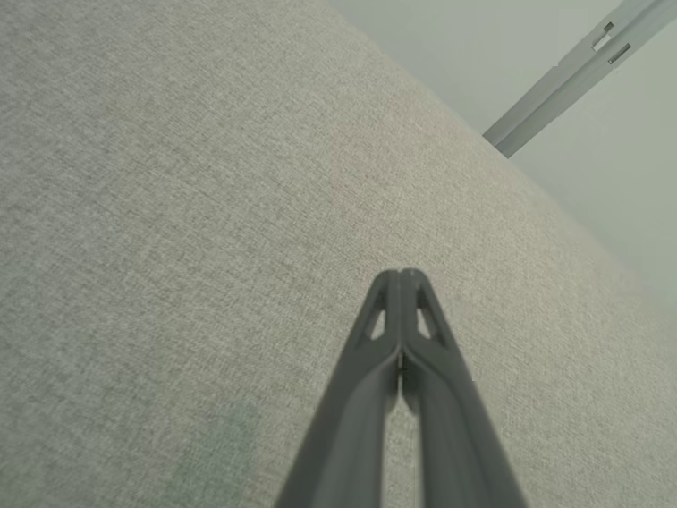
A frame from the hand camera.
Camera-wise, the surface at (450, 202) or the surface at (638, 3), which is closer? surface at (450, 202)
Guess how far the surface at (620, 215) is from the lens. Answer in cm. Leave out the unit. 70.2
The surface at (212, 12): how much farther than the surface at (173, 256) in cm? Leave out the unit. 8.5
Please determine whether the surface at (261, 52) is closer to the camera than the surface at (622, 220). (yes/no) Yes.
